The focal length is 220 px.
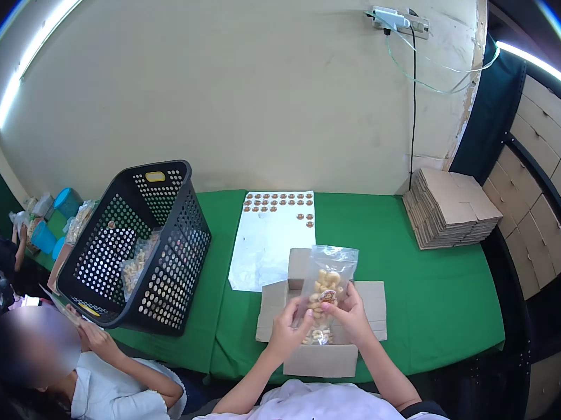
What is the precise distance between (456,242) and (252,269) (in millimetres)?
911

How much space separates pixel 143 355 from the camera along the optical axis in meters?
0.505

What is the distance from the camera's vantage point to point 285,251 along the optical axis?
0.819 meters

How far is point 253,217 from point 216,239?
0.626 feet

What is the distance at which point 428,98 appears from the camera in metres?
0.561

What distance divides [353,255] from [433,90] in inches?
26.42

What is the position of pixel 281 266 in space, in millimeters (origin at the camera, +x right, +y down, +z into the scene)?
(2, 208, 768)

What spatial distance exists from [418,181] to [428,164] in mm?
97

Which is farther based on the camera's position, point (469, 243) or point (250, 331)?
point (469, 243)

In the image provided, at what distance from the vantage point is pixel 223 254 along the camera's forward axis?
0.808m

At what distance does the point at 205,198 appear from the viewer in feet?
3.423

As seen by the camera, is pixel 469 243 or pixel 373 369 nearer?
pixel 373 369

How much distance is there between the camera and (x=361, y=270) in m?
0.738

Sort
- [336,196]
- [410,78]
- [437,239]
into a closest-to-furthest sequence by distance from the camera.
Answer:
1. [410,78]
2. [437,239]
3. [336,196]

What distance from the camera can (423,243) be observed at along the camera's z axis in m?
0.762

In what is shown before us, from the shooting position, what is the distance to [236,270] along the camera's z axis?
764 mm

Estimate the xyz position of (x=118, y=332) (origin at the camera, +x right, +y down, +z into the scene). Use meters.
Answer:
(-0.515, 0.388, 0.451)

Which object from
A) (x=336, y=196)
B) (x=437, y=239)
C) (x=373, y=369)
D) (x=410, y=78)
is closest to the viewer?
(x=373, y=369)

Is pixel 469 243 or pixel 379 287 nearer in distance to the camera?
pixel 379 287

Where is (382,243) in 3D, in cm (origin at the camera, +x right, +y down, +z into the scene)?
(42.2, 13.7, 80.9)

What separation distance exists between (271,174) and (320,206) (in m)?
0.263

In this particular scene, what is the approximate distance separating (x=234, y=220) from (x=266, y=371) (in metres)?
0.686

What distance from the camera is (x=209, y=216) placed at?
951 millimetres
